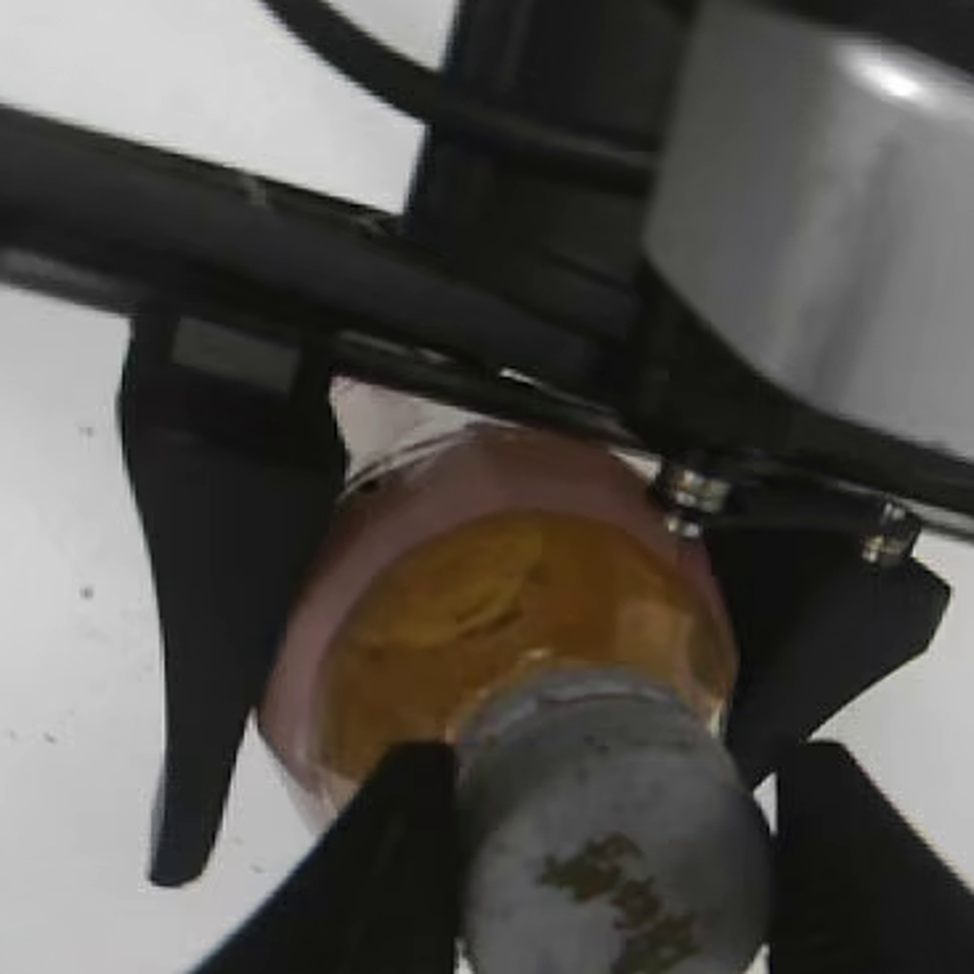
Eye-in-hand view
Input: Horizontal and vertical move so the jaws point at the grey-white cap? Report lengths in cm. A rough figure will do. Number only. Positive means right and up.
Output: (0, 1)
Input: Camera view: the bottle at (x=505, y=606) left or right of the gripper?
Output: left
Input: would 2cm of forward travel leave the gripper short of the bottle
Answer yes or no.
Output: Yes.
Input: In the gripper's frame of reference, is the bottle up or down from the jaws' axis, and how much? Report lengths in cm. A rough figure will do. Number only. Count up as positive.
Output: 1
